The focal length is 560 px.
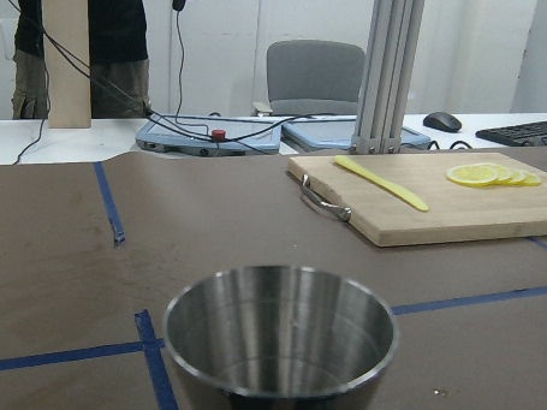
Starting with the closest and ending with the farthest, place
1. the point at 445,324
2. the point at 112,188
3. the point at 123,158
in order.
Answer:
the point at 445,324 → the point at 112,188 → the point at 123,158

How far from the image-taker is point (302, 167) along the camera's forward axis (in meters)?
0.69

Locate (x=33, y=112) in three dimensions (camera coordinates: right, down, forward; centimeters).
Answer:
(-69.5, -26.8, 157.3)

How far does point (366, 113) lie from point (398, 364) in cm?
48.6

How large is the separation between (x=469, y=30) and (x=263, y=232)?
8.264 ft

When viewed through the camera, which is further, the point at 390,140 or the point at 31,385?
the point at 390,140

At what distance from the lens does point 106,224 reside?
1.731ft

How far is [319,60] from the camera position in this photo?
7.851ft

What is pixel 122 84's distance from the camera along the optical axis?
160.2 cm

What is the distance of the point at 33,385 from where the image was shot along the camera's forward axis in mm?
310

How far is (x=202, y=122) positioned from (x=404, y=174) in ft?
2.23

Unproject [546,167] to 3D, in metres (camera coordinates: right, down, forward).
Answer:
(0.397, -0.054, 0.848)

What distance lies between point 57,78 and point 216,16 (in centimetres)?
151.8

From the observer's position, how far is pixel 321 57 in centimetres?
238.9

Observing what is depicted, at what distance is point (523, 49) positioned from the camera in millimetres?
2469

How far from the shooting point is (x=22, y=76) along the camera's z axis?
5.094 ft

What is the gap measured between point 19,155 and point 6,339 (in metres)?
0.76

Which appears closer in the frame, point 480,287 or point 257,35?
point 480,287

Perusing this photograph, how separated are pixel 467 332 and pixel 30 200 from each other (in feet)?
1.42

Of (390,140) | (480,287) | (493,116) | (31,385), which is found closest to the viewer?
(31,385)

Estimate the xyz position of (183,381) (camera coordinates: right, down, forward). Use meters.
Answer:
(-0.031, 0.061, 0.190)

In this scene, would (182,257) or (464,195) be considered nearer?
(182,257)

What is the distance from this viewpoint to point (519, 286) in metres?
0.48
